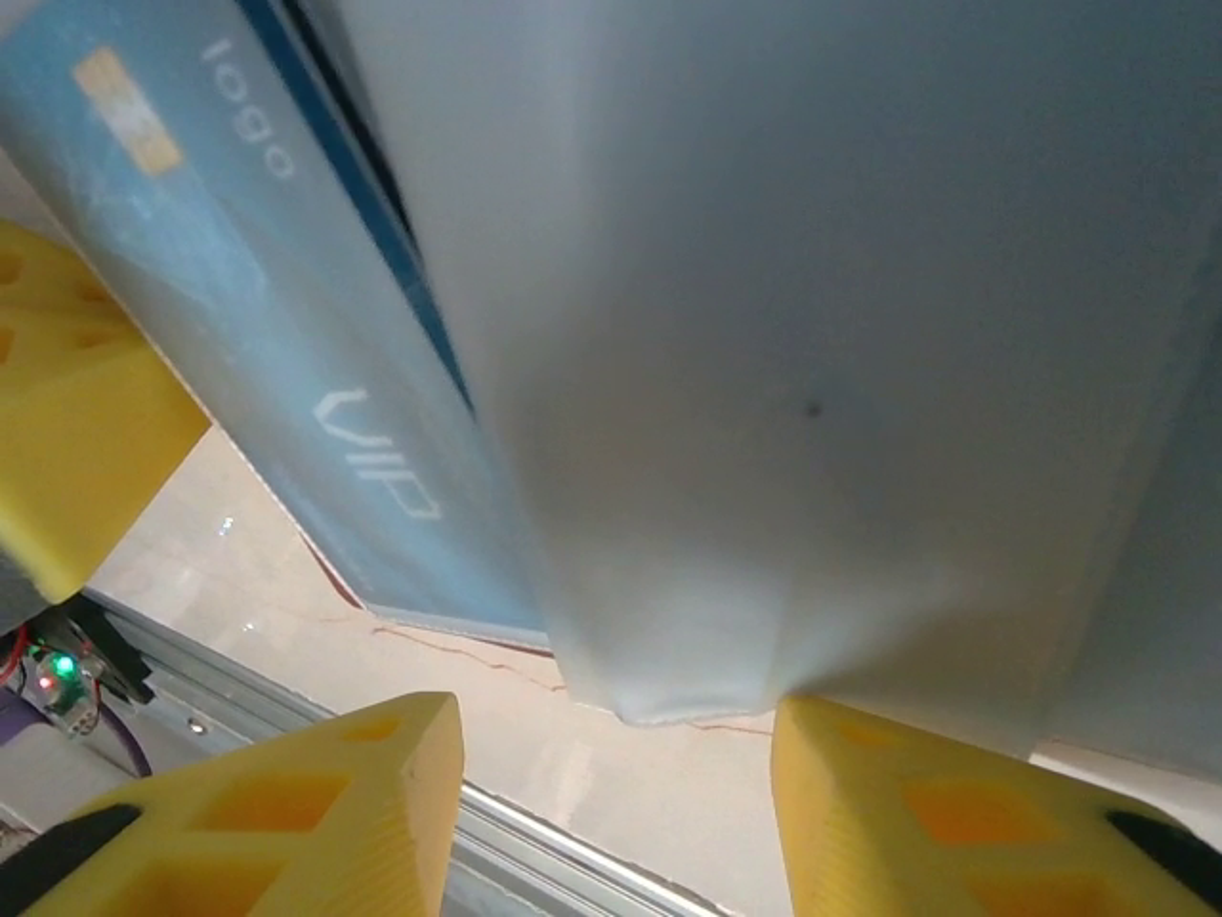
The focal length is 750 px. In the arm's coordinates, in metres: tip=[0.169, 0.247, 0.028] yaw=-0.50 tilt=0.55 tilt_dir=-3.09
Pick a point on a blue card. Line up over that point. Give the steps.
Blue card: pixel (289, 383)
Going straight down, the gripper lands at: (642, 683)
Error right in the image ≈ -0.050 m
Error up in the image ≈ 0.032 m
Image right, in the arm's axes = (cos(yaw), sin(yaw)) = (cos(-0.50), sin(-0.50)) = (0.878, -0.479)
Image up, in the arm's axes = (-sin(yaw), cos(yaw)) = (0.479, 0.878)
Move = error right × image right + error up × image up = -0.050 × (0.878, -0.479) + 0.032 × (0.479, 0.878) = (-0.029, 0.052) m
Target = tip + move = (0.169, 0.247) + (-0.029, 0.052) = (0.140, 0.299) m
Distance to move = √((-0.029)² + 0.052²) = 0.060 m
Lined up already (within 0.02 m)? 0.060 ≥ 0.02, so no
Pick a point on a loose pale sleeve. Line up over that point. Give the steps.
Loose pale sleeve: pixel (802, 344)
Going straight down, the gripper lands at: (642, 683)
Error right in the image ≈ 0.010 m
Error up in the image ≈ 0.053 m
Image right, in the arm's axes = (cos(yaw), sin(yaw)) = (cos(-0.50), sin(-0.50)) = (0.878, -0.479)
Image up, in the arm's axes = (-sin(yaw), cos(yaw)) = (0.479, 0.878)
Move = error right × image right + error up × image up = 0.010 × (0.878, -0.479) + 0.053 × (0.479, 0.878) = (0.034, 0.042) m
Target = tip + move = (0.169, 0.247) + (0.034, 0.042) = (0.203, 0.289) m
Distance to move = √(0.034² + 0.042²) = 0.054 m
Lined up already (within 0.02 m)? 0.054 ≥ 0.02, so no
